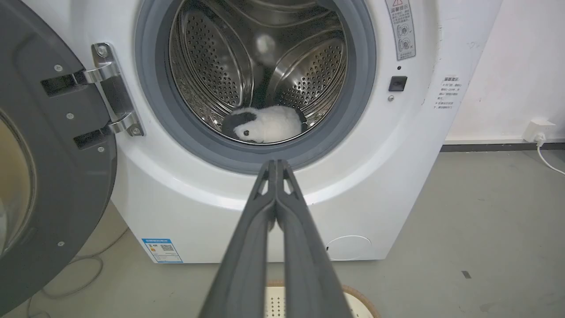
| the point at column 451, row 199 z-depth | 29.5 in |
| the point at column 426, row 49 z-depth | 10.9 in |
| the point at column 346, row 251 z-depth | 20.8 in |
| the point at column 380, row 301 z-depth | 19.6 in |
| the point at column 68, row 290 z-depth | 21.1 in |
